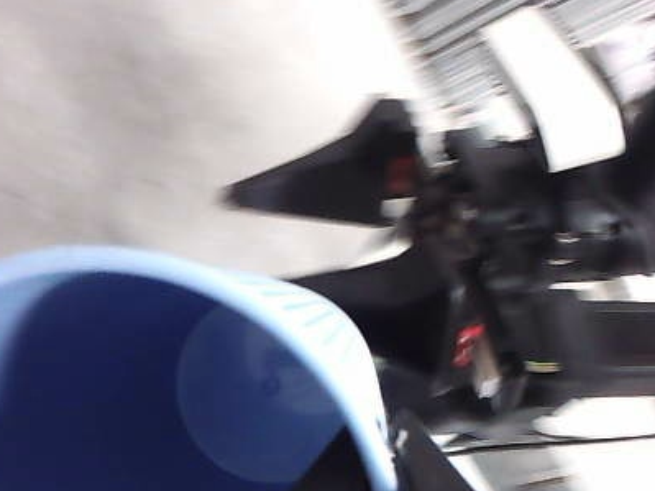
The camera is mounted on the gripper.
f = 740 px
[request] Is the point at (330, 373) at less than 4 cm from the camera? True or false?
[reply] false
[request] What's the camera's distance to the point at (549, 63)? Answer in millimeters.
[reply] around 276 mm
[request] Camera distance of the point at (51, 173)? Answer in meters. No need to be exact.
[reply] around 0.36 m
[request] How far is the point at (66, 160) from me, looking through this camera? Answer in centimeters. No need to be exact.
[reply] around 37 cm
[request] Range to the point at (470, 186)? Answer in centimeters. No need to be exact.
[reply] around 29 cm
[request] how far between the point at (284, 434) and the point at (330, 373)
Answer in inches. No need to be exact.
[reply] around 4 in
